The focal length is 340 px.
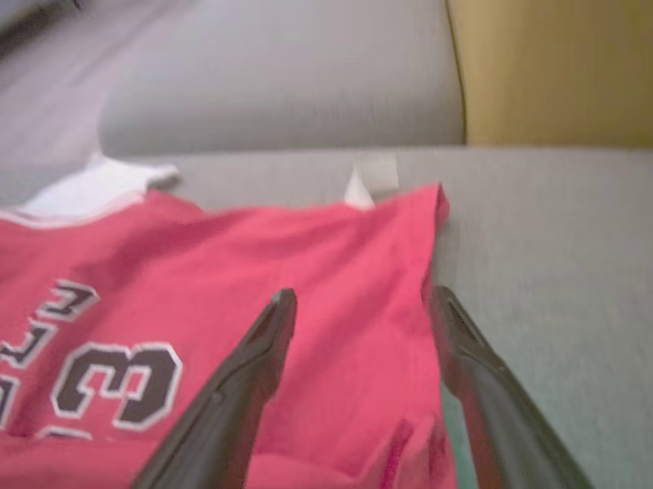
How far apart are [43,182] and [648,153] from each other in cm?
58.9

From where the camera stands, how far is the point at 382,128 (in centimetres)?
44.6

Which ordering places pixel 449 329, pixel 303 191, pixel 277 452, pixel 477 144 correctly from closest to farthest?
pixel 449 329 < pixel 277 452 < pixel 303 191 < pixel 477 144

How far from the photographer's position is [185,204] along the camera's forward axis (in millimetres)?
252

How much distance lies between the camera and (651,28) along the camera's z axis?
0.261 metres

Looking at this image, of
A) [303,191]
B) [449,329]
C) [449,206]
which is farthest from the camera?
[303,191]

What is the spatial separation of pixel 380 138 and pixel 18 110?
1790mm

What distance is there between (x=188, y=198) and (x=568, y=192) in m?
0.307

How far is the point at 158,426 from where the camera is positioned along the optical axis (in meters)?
0.160

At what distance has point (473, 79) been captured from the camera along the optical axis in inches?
17.24

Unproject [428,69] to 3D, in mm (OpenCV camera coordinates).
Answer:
(139, -237, 460)

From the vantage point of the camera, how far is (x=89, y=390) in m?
0.188

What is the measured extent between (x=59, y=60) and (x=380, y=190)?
228.4 centimetres

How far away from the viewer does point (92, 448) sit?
0.477ft

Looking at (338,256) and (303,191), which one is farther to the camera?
(303,191)

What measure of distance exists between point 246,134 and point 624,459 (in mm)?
495

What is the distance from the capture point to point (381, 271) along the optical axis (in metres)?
0.194

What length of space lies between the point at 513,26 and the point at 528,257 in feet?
0.837

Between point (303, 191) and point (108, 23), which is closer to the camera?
point (303, 191)

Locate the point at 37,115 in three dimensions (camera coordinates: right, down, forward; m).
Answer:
(-1.156, -0.515, 1.444)

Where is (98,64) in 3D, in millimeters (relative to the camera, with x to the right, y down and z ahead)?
(-1058, -837, 1689)

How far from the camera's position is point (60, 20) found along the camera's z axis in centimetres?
239.3
